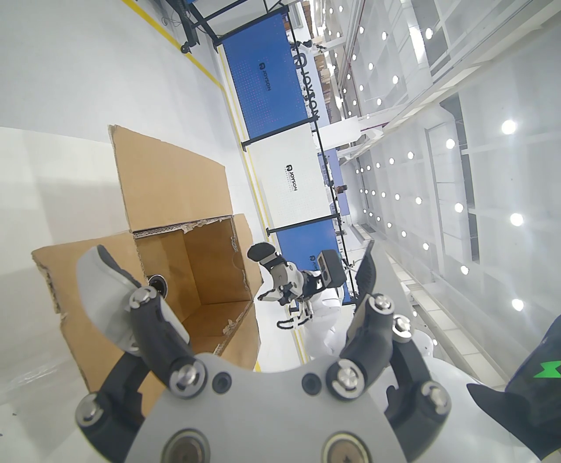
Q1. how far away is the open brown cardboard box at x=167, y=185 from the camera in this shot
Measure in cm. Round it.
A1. 29 centimetres.

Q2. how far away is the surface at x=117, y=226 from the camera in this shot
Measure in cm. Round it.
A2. 38 centimetres.

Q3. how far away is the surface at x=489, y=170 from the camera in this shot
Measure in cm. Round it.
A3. 369 centimetres.

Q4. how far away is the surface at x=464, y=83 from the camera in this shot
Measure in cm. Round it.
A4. 361 centimetres.

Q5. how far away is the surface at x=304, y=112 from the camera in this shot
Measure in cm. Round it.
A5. 279 centimetres.

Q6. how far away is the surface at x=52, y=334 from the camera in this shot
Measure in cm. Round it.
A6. 25 centimetres.

